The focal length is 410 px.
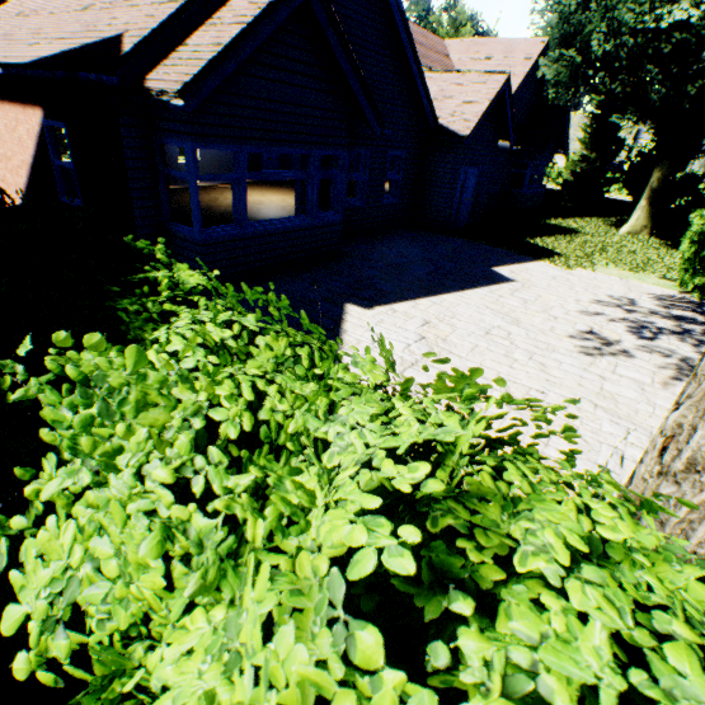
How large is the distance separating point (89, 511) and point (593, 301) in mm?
10738

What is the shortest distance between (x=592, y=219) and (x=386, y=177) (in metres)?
15.2

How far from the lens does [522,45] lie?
1886cm

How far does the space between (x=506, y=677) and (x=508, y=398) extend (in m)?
0.94

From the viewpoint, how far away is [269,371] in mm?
1723

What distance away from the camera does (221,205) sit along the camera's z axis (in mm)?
15501

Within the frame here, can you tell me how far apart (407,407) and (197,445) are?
0.73 m

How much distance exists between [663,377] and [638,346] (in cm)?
119

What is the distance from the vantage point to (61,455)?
56.2 inches

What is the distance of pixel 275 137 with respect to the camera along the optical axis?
7.96 metres

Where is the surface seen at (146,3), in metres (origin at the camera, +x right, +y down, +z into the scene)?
(-3.57, -6.11, 7.14)

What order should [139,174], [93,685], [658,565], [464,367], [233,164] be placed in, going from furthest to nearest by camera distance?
[233,164] → [139,174] → [464,367] → [658,565] → [93,685]

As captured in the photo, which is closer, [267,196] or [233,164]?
[267,196]

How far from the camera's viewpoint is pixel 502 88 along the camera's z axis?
13.8 meters

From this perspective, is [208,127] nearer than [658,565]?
No

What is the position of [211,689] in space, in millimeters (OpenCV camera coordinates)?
(-283, 680, 857)

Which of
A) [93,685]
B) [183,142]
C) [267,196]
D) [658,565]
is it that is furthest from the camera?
[267,196]

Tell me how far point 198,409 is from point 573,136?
60340mm

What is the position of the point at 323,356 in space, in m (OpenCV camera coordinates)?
(-0.14, 0.02, 2.06)

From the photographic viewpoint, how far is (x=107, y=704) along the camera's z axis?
1450 millimetres

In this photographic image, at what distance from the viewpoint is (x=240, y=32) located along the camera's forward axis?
6.08m

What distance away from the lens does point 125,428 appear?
114 cm

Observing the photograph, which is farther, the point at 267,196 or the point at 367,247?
the point at 267,196
